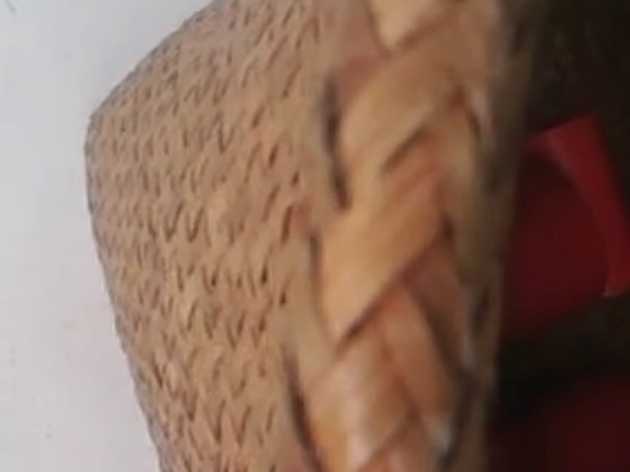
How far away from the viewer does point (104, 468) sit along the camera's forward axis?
31.5 centimetres

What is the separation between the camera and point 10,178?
31.2cm

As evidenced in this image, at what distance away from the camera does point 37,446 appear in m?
0.31

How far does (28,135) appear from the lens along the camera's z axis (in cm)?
31.5

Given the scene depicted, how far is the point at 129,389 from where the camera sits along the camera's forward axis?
319mm

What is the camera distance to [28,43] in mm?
317
